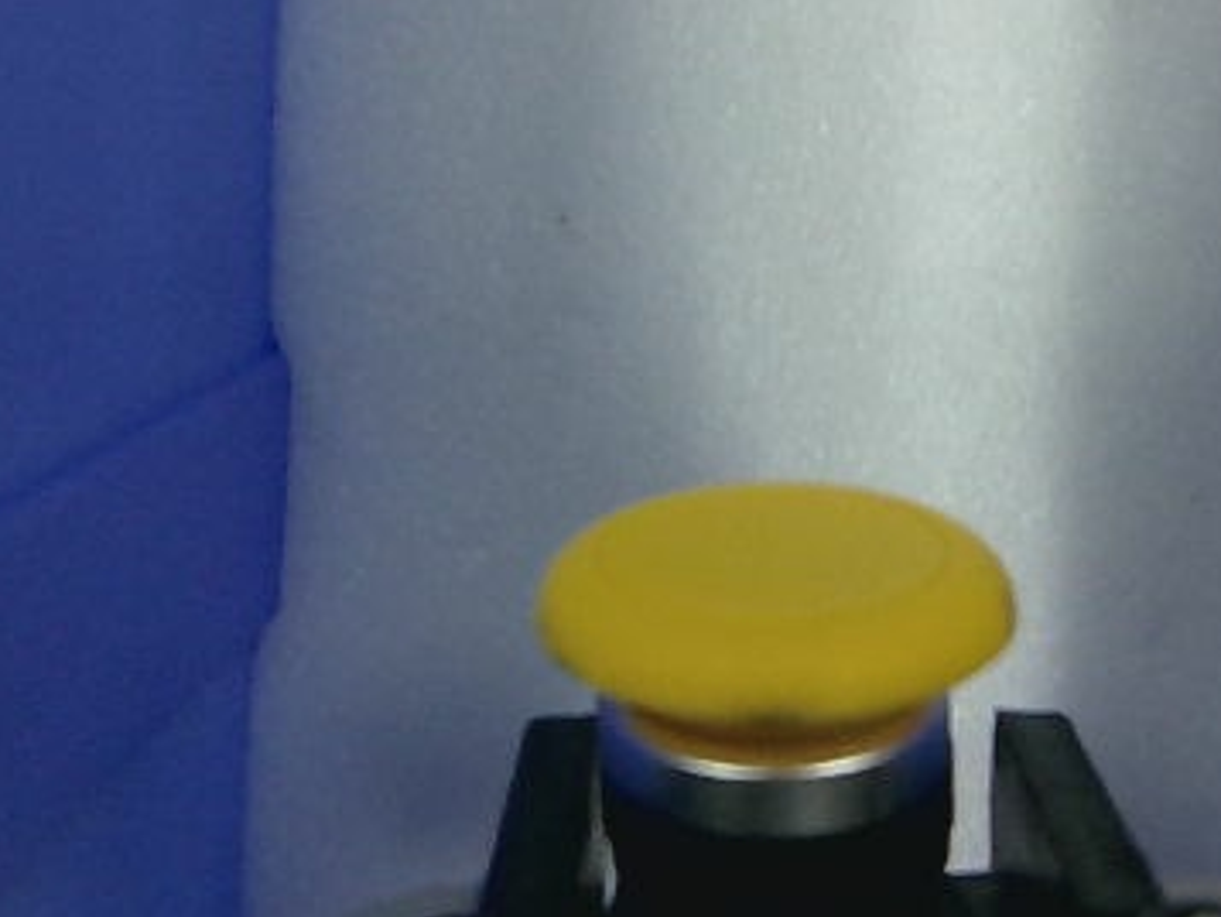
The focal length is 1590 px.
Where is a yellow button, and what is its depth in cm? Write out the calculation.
Location: (764, 614)
Edge pixels: (538, 617), (1010, 617)
Size in the image = 1010 - 538 = 472 px
Actual size ≈ 4.3 cm
Depth = focal length * actual size / size in the image = 1590 * 4.3 / 472 = 14.5 cm
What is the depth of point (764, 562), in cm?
14.7
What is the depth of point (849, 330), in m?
0.189
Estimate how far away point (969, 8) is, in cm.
18.5
